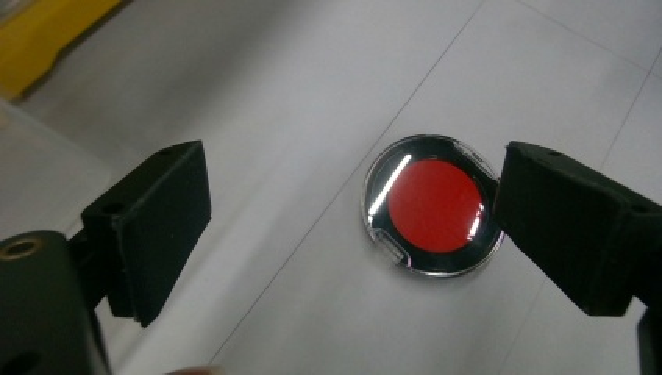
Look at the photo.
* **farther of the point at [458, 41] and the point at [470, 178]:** the point at [458, 41]
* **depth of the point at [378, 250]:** 14 centimetres
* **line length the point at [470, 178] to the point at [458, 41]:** 8 centimetres
